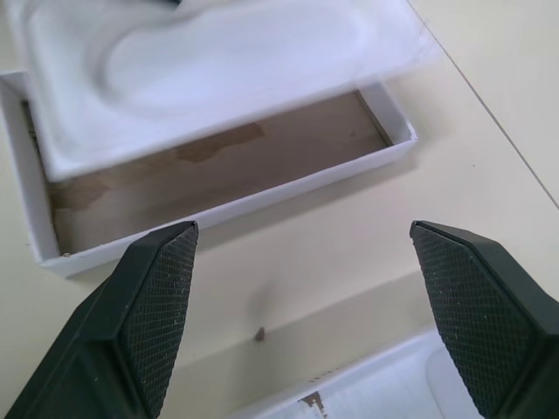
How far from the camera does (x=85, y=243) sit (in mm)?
157

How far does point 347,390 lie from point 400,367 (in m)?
0.028

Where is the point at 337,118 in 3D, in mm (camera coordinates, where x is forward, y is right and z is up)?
(204, 37, 54)

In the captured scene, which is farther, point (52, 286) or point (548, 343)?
point (52, 286)

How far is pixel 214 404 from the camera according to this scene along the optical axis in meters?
0.137

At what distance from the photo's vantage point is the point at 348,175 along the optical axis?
0.191 m

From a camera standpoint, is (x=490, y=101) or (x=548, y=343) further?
(x=490, y=101)

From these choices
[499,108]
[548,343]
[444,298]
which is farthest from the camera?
[499,108]

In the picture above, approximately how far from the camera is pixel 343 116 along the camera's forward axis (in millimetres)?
205

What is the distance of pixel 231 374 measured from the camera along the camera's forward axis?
143 millimetres

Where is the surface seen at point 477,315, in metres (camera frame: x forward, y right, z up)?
(0.071, 0.042, -0.022)

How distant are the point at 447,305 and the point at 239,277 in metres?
0.098

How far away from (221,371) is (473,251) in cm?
11.1

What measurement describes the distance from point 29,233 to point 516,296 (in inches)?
6.75

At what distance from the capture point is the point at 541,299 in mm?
62

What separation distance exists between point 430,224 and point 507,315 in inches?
1.41

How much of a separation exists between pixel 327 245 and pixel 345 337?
0.145 feet

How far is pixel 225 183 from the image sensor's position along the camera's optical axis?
0.176 m

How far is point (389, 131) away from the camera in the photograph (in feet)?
0.674

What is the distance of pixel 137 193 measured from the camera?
168 millimetres

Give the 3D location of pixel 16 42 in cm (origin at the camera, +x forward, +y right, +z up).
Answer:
(16.9, -12.8, 8.3)

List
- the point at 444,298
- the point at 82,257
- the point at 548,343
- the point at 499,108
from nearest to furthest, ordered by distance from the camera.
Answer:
the point at 548,343
the point at 444,298
the point at 82,257
the point at 499,108

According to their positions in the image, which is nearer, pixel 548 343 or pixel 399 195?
pixel 548 343
